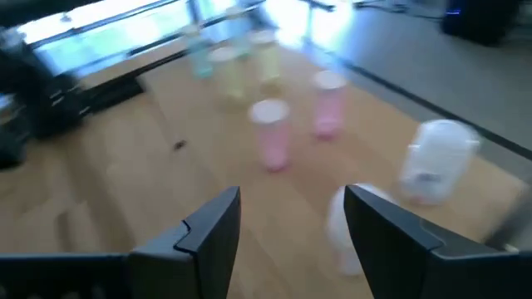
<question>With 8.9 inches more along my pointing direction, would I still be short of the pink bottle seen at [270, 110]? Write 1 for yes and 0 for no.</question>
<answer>0</answer>
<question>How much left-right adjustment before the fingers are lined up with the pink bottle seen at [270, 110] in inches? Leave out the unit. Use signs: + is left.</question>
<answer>0.5</answer>
